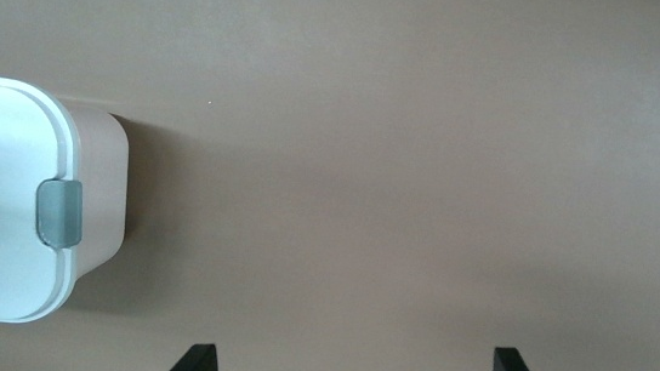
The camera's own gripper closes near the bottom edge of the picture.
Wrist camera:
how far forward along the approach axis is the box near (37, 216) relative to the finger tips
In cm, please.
28.4cm along the approach axis.

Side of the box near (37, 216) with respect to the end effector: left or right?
I'd say left.

